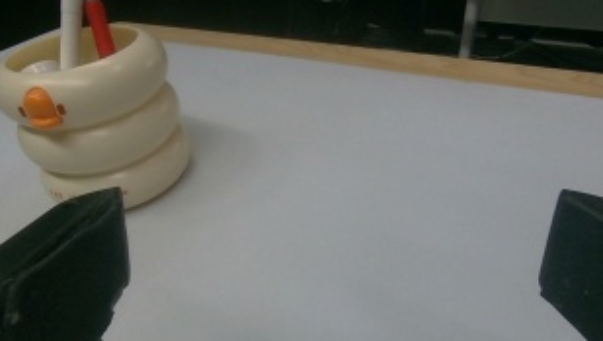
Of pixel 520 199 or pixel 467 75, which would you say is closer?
pixel 520 199

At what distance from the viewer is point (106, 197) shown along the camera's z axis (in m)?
0.08

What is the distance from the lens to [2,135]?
1.241 feet

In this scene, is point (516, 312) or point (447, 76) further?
point (447, 76)

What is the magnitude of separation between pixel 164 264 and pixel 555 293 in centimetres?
20.4

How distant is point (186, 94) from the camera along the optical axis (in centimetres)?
41.6

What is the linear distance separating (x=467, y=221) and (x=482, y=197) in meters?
0.03

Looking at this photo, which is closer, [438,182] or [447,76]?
[438,182]

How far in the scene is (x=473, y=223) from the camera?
24.8 centimetres

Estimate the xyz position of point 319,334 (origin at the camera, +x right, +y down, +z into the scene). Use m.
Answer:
(0.008, 0.078, 0.198)

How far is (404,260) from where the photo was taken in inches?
9.06

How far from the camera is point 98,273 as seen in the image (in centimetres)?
7.3

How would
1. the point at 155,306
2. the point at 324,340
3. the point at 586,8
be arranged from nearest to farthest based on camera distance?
1. the point at 324,340
2. the point at 155,306
3. the point at 586,8

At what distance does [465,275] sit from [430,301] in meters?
0.03

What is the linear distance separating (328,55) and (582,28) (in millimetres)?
1354

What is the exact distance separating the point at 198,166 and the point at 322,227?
0.375 ft

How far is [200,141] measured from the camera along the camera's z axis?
1.125ft

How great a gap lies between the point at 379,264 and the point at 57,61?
250 mm

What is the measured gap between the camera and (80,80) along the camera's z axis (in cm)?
22.5

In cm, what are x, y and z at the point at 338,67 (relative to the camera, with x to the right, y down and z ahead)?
(3.7, -10.5, 43.7)

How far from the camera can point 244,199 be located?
281 millimetres

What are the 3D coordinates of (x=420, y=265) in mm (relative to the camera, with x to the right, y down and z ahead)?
(63, 51, 226)

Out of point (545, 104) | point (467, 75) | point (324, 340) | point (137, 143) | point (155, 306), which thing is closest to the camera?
point (324, 340)
